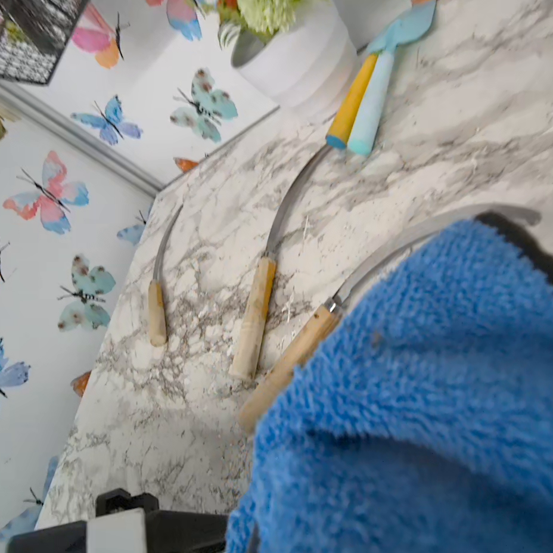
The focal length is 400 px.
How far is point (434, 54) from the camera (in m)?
0.398
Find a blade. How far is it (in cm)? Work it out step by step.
Position in the image: (312, 164)
Opposite edges: (265, 256), (319, 149)
Apparent size = √((319 − 265)² + (256 − 149)²) = 120 px
True size ≈ 13.4 cm
Distance from the camera = focal length × true size / apparent size = 400 × 13.4 / 120 = 44.7 cm
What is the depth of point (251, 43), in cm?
47.4
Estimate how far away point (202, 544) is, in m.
0.206
